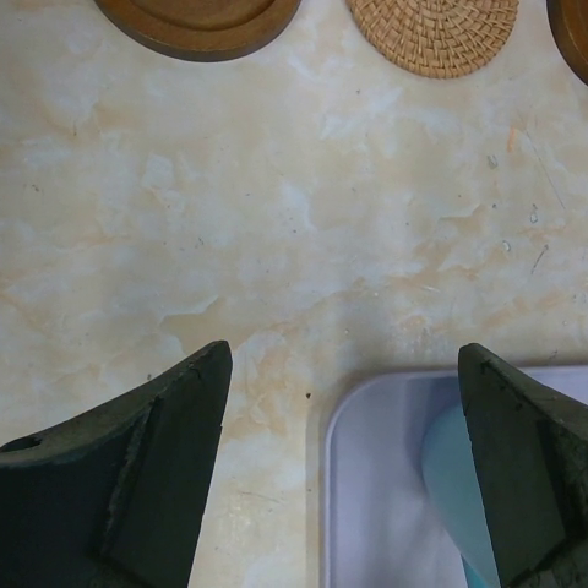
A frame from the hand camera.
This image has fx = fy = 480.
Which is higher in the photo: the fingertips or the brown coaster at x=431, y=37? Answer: the brown coaster at x=431, y=37
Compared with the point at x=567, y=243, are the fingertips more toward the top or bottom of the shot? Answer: bottom
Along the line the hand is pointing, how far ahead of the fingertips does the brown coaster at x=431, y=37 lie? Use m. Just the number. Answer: 0.185
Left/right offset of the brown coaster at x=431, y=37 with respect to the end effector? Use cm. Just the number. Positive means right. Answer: 4.5
